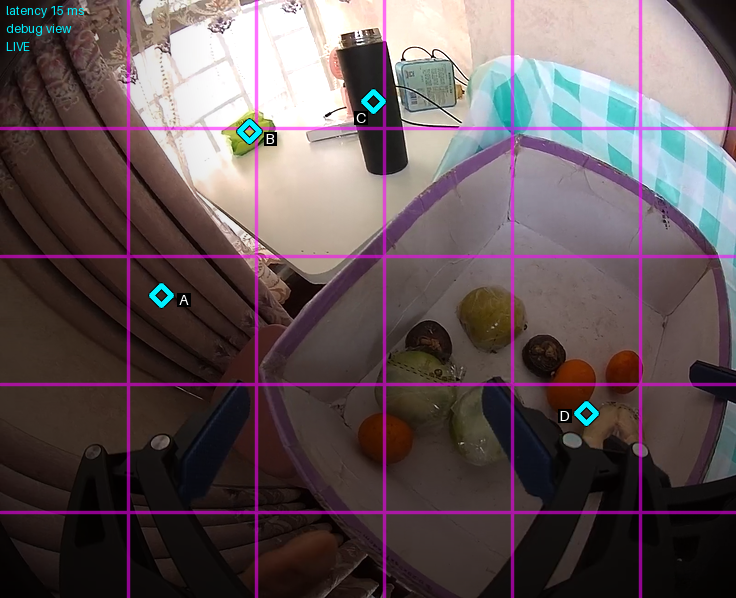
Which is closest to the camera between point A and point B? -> Point A
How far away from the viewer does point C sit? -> Approx. 29.3 centimeters
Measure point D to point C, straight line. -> Approx. 40.9 centimeters
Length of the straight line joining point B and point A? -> Approx. 44.4 centimeters
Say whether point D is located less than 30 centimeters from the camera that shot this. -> Yes
